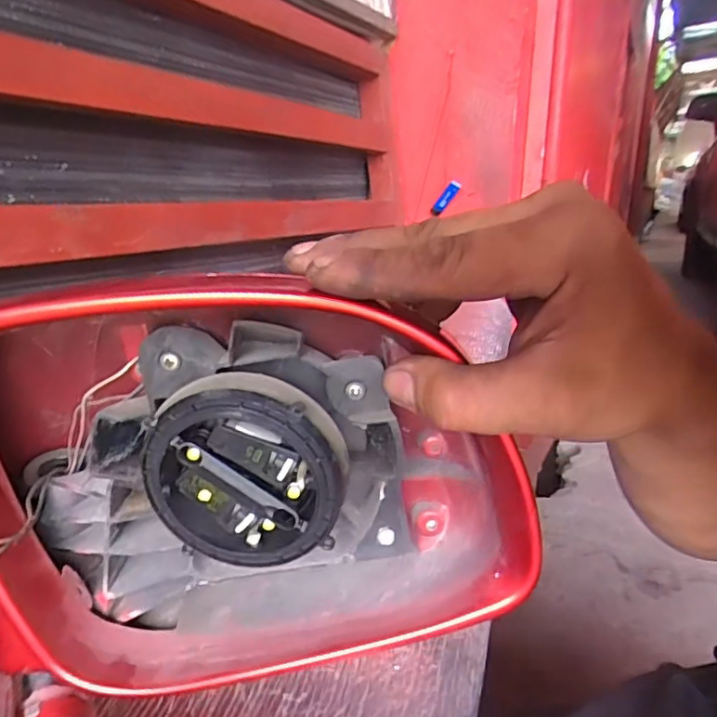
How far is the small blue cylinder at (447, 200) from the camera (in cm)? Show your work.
Opposite edges: (458, 181), (432, 216)
True size ≈ 8.9 cm
Size in pixels = √((458 − 432)² + (216 − 181)²) = 44 px
Focal length ≈ 580 px
Depth = focal length × true size ÷ size in pixels = 580 × 8.9 ÷ 44 = 117.3 cm
